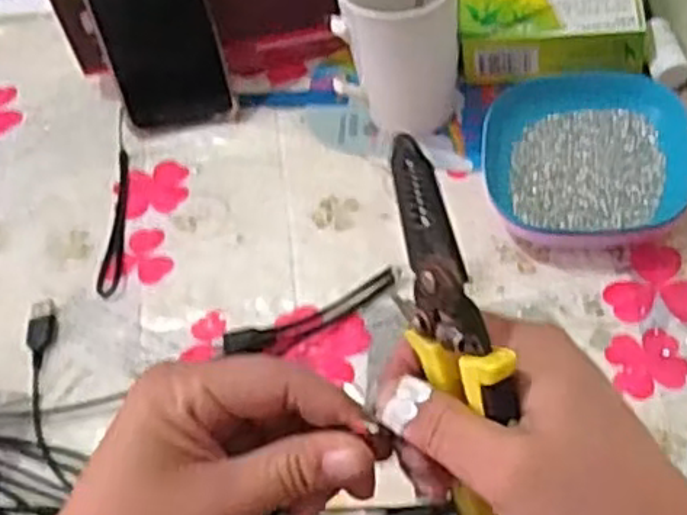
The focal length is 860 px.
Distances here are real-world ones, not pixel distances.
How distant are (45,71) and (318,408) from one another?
50.4cm

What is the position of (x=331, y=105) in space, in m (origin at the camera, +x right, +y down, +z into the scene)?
(-0.007, -0.116, 0.660)

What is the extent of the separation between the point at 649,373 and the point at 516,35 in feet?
0.88

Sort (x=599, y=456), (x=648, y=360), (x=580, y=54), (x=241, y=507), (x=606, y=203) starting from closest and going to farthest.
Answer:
(x=599, y=456)
(x=241, y=507)
(x=648, y=360)
(x=606, y=203)
(x=580, y=54)

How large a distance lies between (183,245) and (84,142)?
0.13 meters

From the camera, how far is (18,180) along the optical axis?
2.162ft

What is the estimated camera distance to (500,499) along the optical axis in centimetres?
26.3

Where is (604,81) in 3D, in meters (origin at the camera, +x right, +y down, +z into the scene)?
(0.181, -0.122, 0.576)

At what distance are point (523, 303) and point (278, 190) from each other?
0.635ft

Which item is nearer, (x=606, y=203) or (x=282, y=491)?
(x=282, y=491)

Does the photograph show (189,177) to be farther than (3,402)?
Yes

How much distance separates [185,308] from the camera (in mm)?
573

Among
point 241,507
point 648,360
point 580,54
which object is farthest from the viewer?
point 580,54

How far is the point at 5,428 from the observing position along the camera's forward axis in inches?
21.23

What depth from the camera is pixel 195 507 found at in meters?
0.30

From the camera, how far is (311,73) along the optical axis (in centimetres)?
68.0

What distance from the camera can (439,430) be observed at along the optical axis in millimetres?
285

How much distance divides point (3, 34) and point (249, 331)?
0.38m

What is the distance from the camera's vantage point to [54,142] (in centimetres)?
67.9

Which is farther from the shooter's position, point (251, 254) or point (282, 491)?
point (251, 254)

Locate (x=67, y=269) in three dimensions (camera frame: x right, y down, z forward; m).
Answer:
(-0.175, 0.006, 0.606)

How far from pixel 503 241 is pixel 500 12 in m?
0.19

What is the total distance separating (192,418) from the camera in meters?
0.31
